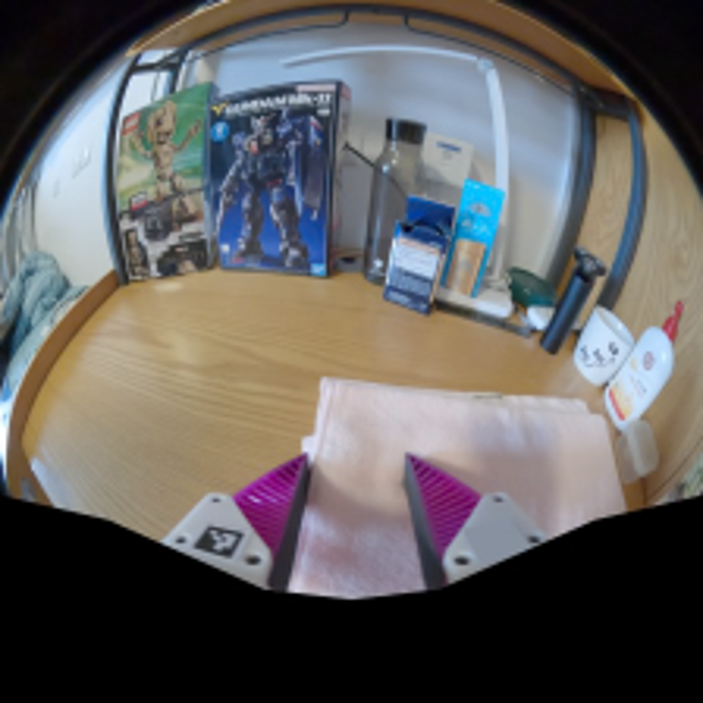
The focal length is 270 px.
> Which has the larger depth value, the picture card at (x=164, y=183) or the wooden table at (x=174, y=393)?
The picture card.
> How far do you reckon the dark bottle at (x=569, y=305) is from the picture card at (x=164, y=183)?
About 25.4 inches.
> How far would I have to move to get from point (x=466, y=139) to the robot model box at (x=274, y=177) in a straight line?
About 14.0 inches.
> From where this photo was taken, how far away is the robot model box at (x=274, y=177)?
About 12.0 inches.
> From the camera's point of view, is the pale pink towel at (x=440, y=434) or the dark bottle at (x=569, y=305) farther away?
The dark bottle.
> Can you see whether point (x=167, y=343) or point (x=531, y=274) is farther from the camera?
Point (x=531, y=274).
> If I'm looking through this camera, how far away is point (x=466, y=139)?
About 14.1 inches.
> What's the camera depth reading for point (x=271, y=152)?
About 10.9 inches.
